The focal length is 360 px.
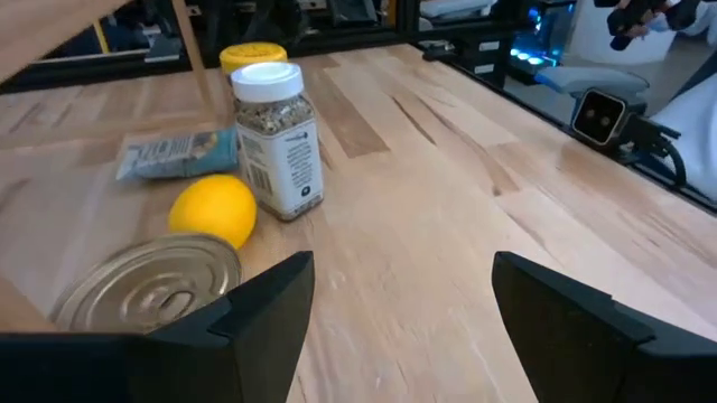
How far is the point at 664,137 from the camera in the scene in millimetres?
298

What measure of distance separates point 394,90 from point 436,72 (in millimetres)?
97

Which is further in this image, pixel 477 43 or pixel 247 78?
pixel 477 43

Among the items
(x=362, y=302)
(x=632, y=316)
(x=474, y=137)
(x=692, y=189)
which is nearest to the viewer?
(x=632, y=316)

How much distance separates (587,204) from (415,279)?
0.538 ft

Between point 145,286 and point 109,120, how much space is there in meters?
0.375

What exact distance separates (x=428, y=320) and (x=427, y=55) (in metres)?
0.499

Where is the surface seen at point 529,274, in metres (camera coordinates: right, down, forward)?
(0.038, 0.016, 0.082)

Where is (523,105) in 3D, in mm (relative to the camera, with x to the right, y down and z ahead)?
(196, -121, 438)

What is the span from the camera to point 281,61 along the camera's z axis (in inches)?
10.91

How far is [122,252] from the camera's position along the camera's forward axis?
7.91 inches

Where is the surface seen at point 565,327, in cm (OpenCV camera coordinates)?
(3.9, 2.3, 6.9)

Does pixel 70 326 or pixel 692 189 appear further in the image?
pixel 692 189

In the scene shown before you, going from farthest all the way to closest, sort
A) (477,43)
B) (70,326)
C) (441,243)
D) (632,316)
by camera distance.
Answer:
(477,43), (441,243), (70,326), (632,316)

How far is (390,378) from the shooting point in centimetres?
18.7

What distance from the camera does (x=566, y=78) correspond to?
0.552m

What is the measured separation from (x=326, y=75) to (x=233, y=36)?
0.582ft

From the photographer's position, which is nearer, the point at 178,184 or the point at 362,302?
the point at 362,302

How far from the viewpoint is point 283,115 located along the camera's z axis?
0.773 ft

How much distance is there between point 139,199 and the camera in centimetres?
31.8

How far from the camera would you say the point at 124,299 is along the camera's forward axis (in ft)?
0.589

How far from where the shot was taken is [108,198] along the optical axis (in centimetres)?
32.2

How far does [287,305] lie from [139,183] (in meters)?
0.322
